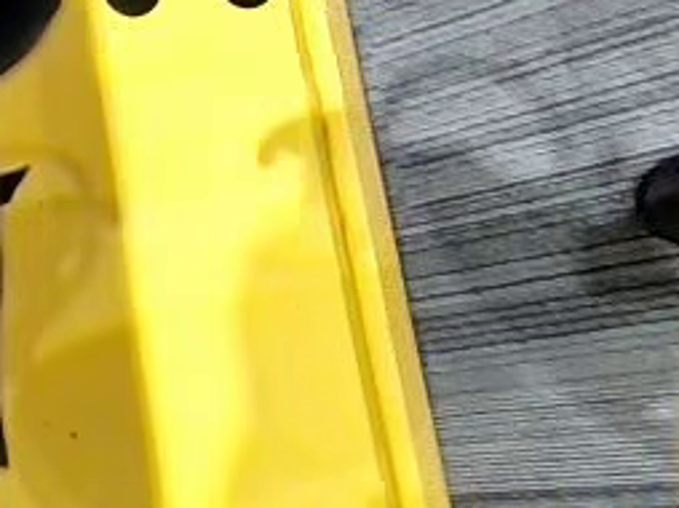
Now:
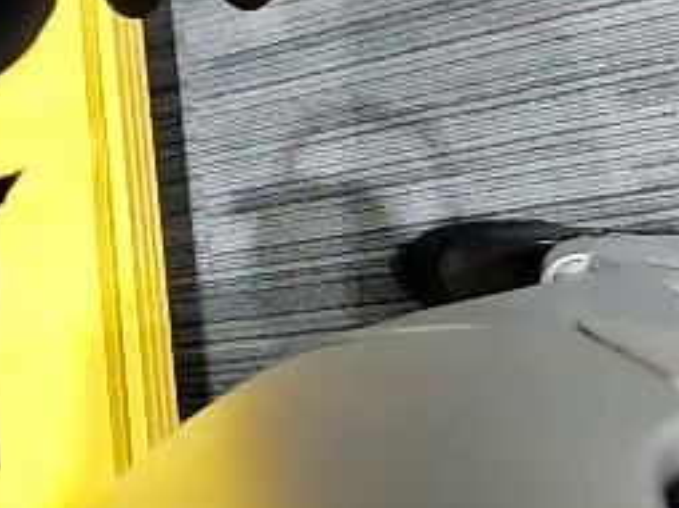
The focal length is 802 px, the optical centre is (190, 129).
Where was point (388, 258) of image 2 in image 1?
[619, 192]
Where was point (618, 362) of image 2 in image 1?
out of view
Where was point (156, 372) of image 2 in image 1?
[398, 331]
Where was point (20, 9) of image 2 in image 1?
on the gripper
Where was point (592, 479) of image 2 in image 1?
out of view
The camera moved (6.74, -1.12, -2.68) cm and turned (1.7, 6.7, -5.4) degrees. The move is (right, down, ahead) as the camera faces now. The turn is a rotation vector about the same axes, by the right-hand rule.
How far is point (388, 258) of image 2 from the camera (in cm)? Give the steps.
Match in image 1: (619, 192)
Lens distortion: small
Without the rotation = (619, 192) rotated by (-1.7, -6.7, 5.4) degrees = (498, 246)
Shift in x = 498 - 388 = 110 px
Pixels from centre = 498 - 190 = 308 px
Depth = (focal length * move right - pixels from centre * move ahead) / shift = (802 * 6.74 - 308 * (-2.68)) / 110 = (5405.48 - (-825.44)) / 110 = 6230.92 / 110 = 56.6 cm
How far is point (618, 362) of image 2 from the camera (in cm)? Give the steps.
Match in image 1: out of view, so can't triangulate
Depth: about 8.3 cm
